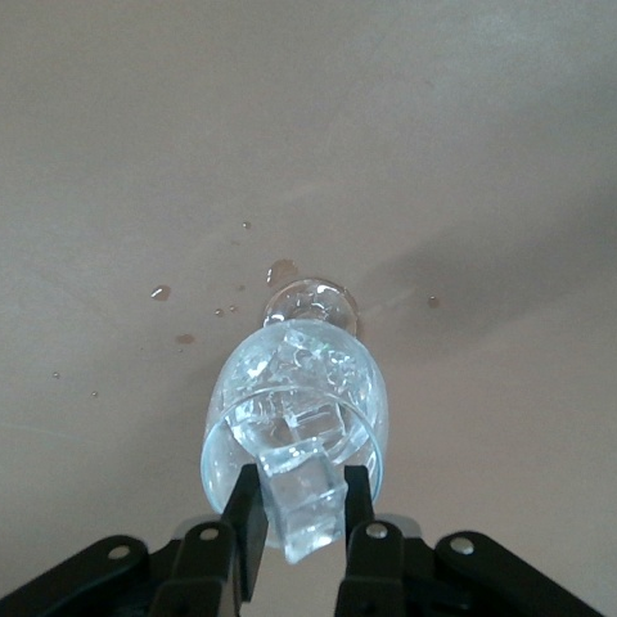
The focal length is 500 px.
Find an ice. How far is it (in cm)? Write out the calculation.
Pixel: (304, 489)
Opposite edges: (289, 446), (322, 546)
Apparent span = √((322 − 289)² + (546 − 446)²) = 105 px
Actual span ≈ 3.0 cm
Depth = focal length × actual span / apparent span = 500 × 3.0 / 105 = 14.3 cm
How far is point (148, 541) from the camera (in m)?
0.404
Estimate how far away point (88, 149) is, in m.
0.334
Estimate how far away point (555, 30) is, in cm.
32.0
